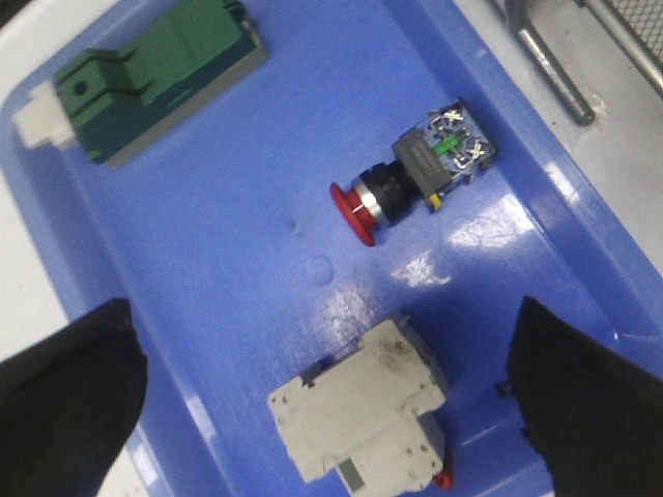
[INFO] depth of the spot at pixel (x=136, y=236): 31 cm.
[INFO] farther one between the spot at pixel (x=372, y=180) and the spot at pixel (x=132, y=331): The spot at pixel (x=372, y=180).
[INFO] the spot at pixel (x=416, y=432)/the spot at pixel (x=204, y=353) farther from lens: The spot at pixel (x=204, y=353).
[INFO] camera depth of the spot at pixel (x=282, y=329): 28 cm.
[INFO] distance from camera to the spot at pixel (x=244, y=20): 29 cm.
